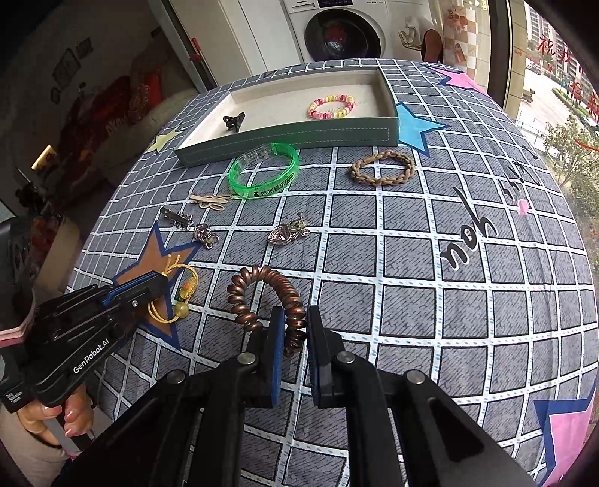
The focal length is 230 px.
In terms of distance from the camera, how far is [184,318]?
17.4 cm

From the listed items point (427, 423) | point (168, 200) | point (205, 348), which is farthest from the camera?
point (168, 200)

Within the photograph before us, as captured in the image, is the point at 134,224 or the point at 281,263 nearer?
the point at 281,263

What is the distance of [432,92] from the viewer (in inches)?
9.92

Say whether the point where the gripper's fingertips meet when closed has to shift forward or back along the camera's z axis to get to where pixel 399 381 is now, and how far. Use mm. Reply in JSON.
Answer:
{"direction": "back", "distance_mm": 67}

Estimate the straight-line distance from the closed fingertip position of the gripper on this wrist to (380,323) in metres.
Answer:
0.055

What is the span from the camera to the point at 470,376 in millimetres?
98

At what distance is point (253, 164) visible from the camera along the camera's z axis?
0.247 meters

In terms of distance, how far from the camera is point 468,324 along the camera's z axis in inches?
4.49

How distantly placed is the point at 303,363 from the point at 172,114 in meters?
1.374

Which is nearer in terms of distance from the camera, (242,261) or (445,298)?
(445,298)

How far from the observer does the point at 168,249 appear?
22.0cm

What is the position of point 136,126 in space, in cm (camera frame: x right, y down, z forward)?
(-91.3, -75.4, 95.8)

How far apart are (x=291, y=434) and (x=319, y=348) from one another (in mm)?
88

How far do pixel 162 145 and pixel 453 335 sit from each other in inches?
22.35

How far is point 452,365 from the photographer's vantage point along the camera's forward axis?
4.21 inches

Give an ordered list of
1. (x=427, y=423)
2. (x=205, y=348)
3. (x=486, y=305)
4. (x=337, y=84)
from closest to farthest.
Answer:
(x=427, y=423), (x=486, y=305), (x=205, y=348), (x=337, y=84)

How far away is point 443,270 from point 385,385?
0.362 ft

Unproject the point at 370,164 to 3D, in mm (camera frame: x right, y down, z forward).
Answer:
(75, -88, 202)

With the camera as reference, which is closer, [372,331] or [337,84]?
[372,331]

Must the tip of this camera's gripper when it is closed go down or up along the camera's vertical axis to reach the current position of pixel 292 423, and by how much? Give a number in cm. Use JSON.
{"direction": "down", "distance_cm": 7.0}

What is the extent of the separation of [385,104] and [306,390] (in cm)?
33.2

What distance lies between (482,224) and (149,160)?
538 millimetres

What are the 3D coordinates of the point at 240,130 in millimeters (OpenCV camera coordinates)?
(-79, -190, 305)

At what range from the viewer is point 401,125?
0.223 metres

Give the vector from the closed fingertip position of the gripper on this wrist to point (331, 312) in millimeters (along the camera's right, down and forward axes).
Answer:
(24, 0, 17)

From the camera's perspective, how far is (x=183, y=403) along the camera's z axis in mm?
53
